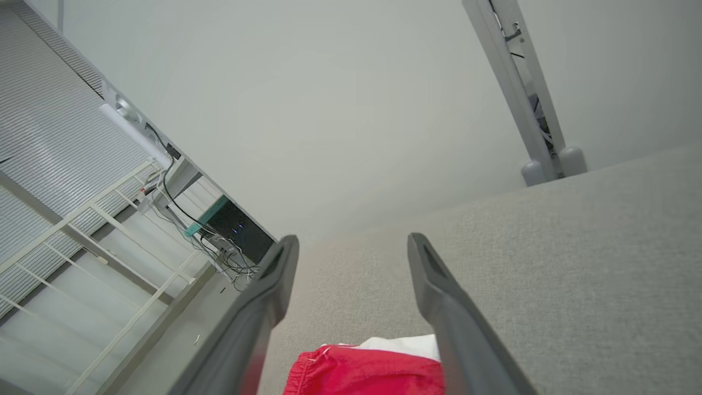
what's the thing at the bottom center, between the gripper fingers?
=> It's a piece of bunched-up red and white fabric, probably clothing.
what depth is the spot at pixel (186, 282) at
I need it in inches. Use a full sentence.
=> The camera sees the spot at pixel (186, 282) at a depth of 84 inches.
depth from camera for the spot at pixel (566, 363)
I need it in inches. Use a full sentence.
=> The distance between the lens and the spot at pixel (566, 363) is 7 inches.
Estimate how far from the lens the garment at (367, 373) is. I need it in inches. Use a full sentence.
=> The camera is separated from the garment at (367, 373) by 9 inches.
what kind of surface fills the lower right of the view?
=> a plain grey, speckled surface
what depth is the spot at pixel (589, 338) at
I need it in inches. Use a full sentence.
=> Judging by eye, the spot at pixel (589, 338) is 7 inches from the camera.
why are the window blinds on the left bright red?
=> they aren't red, they're whitish grey
